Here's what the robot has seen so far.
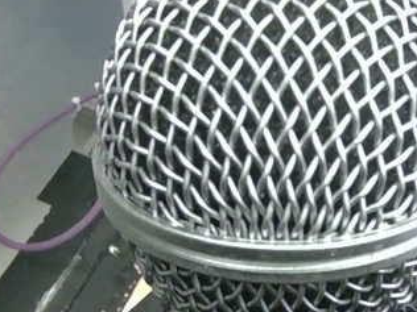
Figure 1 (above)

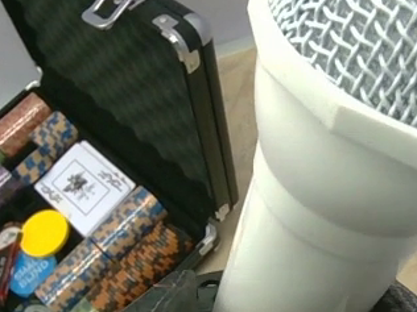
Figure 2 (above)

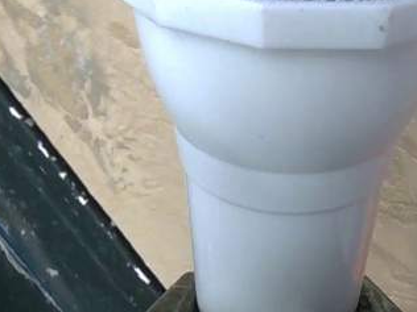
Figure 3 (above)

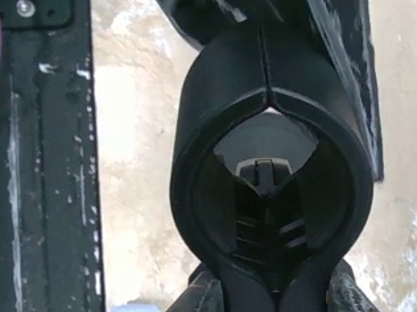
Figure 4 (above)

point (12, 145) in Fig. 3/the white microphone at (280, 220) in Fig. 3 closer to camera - The white microphone at (280, 220) in Fig. 3.
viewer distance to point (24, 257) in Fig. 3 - 11.8 inches.
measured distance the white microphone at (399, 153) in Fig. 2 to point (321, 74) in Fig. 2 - 0.6 inches.
